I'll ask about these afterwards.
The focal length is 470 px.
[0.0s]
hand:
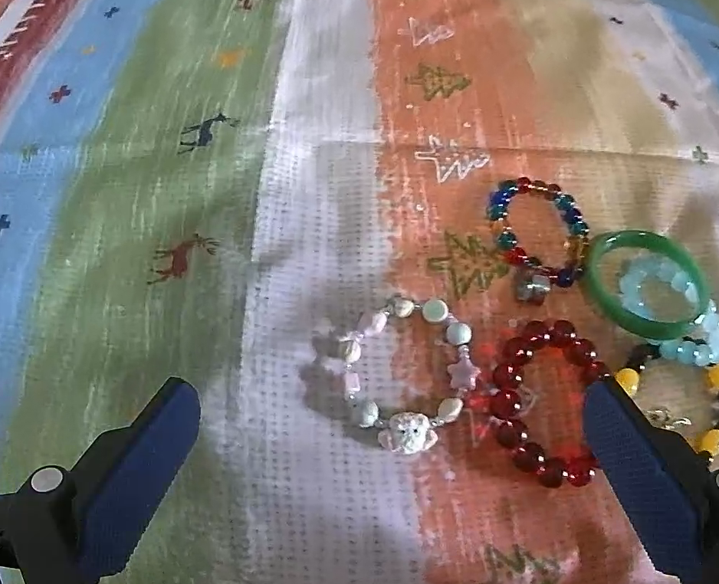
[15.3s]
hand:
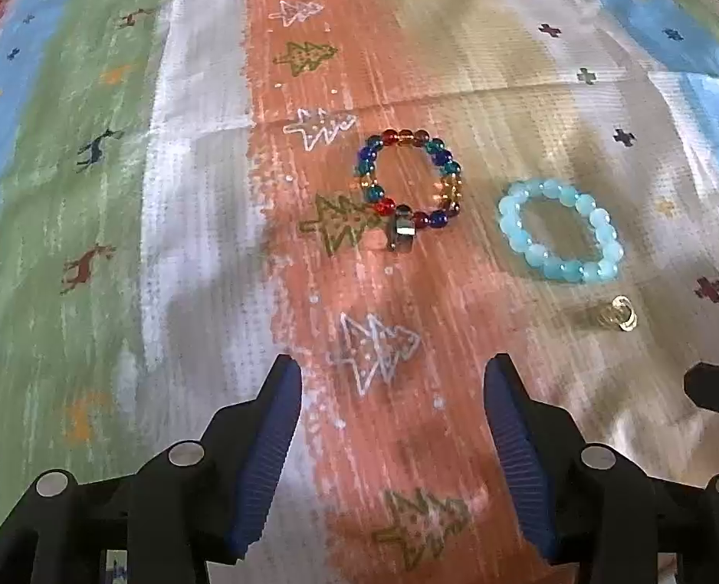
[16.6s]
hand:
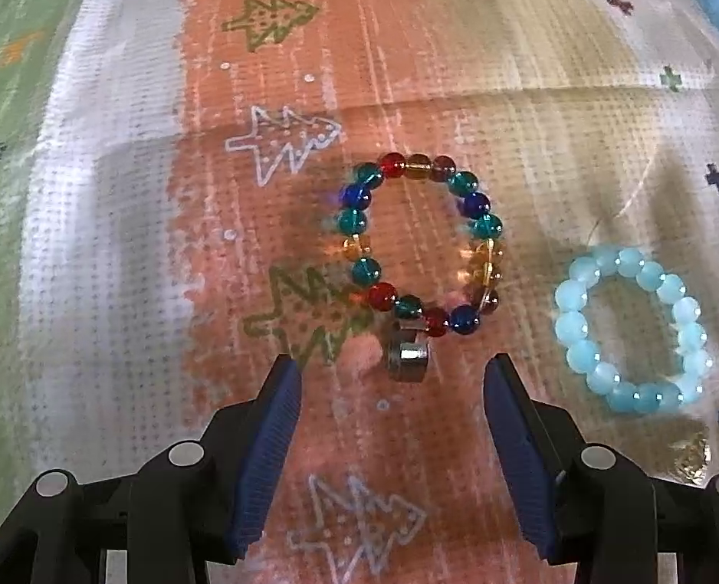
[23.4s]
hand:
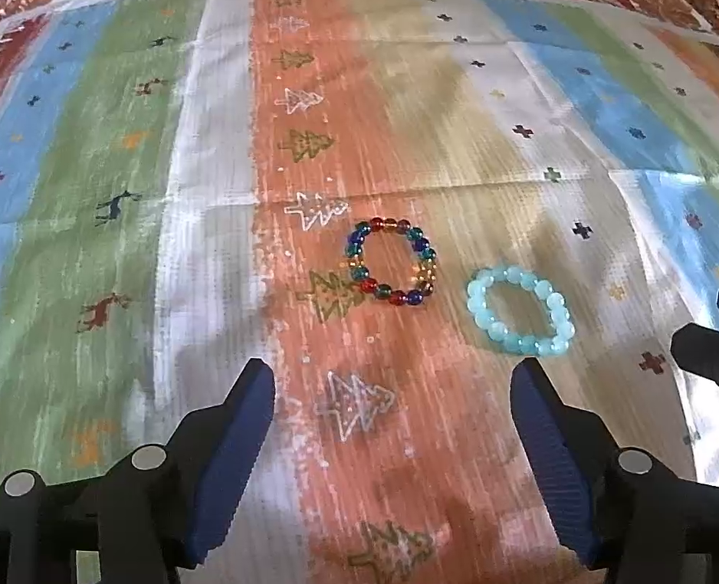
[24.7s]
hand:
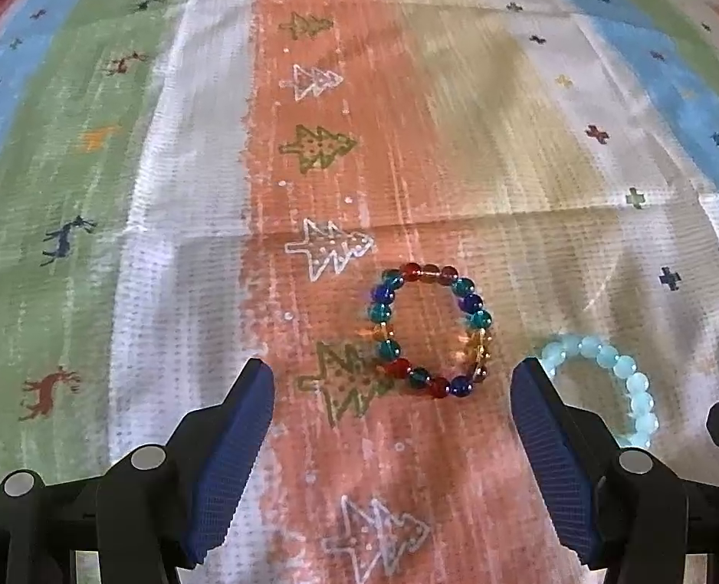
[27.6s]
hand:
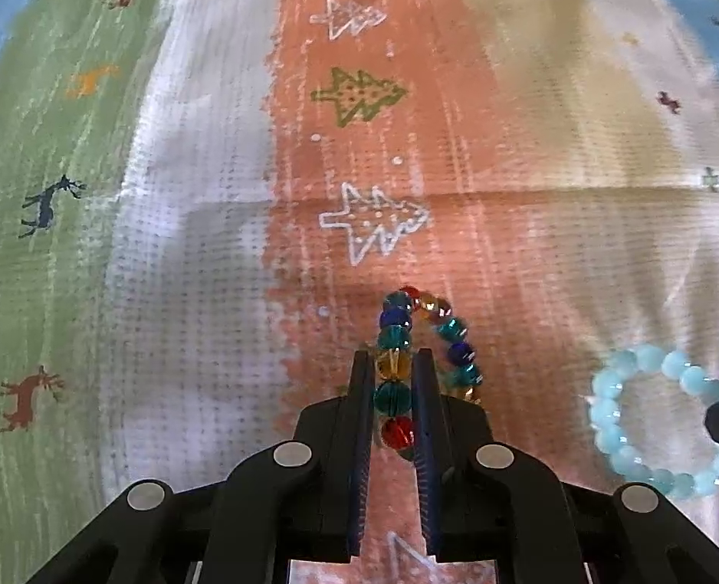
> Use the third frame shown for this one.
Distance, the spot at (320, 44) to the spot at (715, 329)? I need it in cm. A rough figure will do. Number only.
20
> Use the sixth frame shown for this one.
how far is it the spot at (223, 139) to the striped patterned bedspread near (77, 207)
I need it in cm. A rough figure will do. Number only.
7
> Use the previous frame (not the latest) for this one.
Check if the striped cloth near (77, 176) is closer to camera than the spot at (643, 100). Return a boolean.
true
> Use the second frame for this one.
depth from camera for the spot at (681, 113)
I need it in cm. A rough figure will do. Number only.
27
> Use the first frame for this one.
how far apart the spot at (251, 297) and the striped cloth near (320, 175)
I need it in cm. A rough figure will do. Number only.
8
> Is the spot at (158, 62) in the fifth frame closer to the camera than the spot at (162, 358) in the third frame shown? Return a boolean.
false
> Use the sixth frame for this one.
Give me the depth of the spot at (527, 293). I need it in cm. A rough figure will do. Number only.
18
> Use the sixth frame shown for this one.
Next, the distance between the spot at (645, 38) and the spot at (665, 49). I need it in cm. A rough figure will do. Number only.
2
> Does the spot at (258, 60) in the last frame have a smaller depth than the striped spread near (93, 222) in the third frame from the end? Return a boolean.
true
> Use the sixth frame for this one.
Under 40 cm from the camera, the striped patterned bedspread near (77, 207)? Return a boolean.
true
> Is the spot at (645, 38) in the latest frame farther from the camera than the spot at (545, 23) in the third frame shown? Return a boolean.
true
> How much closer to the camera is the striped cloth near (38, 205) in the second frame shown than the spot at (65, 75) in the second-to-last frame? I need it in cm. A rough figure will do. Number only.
4
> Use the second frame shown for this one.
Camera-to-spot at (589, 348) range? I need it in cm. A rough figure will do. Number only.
21
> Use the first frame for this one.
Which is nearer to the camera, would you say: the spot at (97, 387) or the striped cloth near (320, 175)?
spot at (97, 387)
